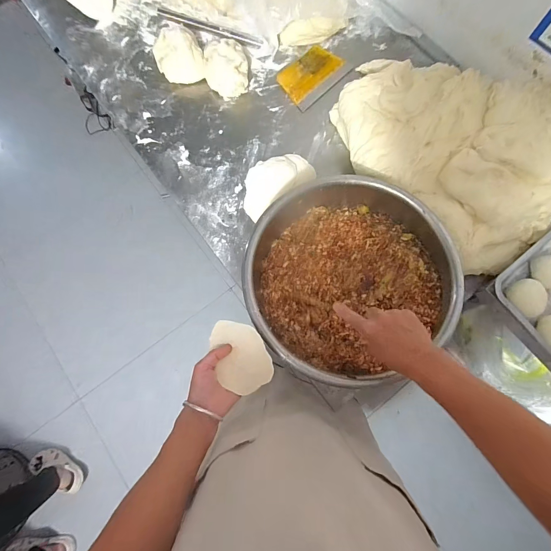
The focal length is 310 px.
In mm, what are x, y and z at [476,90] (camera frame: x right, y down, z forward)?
(446, -410, 691)

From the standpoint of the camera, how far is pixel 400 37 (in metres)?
0.872

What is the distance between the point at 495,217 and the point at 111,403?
5.180 ft

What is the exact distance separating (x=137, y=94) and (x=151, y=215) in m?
0.768

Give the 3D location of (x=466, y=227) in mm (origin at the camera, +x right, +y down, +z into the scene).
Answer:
(392, -99, 642)

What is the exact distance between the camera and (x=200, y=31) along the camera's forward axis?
89.0 cm

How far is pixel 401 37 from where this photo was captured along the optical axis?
2.858ft

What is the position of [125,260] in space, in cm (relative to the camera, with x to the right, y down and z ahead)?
(-73.0, -7.5, 151.8)

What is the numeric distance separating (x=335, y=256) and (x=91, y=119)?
178.9 cm

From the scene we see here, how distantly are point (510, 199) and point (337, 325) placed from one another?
1.429 ft

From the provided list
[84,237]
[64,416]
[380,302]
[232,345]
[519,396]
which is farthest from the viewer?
[84,237]

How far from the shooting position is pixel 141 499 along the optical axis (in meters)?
0.362

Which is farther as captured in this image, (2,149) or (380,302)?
(2,149)

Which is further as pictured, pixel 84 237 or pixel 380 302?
pixel 84 237

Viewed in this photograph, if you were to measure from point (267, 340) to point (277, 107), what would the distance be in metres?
0.619

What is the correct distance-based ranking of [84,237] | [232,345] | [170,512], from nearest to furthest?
1. [170,512]
2. [232,345]
3. [84,237]

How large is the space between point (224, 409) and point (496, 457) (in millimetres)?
346

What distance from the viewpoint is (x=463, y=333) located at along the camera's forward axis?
3.078 ft

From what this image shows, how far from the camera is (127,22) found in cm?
91.9

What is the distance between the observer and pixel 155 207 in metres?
1.550

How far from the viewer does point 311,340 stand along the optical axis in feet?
1.874

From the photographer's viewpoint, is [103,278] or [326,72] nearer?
[326,72]

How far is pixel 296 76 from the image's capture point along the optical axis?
839mm
